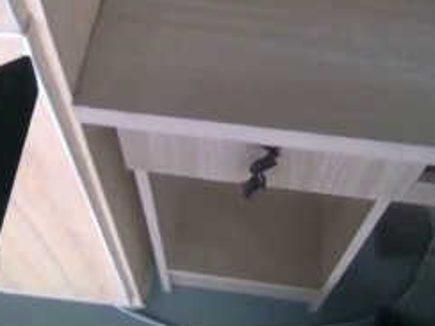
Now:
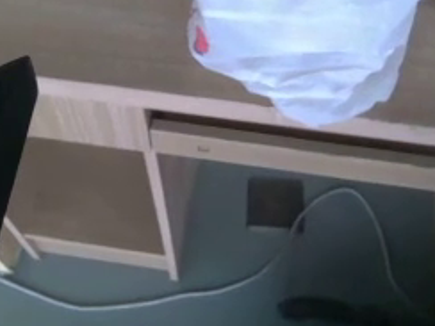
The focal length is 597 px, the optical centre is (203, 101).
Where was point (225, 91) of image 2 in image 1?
out of view
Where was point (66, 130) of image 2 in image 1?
[320, 183]
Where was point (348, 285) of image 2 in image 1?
out of view
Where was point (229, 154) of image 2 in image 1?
out of view
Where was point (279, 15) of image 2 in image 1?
out of view
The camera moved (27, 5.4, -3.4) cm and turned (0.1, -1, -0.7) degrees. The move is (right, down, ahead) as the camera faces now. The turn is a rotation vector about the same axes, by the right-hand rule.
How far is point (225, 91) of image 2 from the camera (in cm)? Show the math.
Match in image 1: out of view, so can't triangulate
Estimated depth ≈ 51.5 cm
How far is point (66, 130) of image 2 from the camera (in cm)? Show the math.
Match in image 1: (320, 183)
Lens distortion: small
Without the rotation = (320, 183) rotated by (-0.1, 1, 0.7) degrees = (330, 186)
Shift in x = 330 - 66 = 264 px
Pixels from centre = 330 - 203 = 127 px
Depth = (focal length · move right - pixels from centre · move ahead) / shift = (597 · 27 - 127 · (-3.4)) / 264 = (16119 - (-431.8)) / 264 = 16550.8 / 264 = 62.7 cm
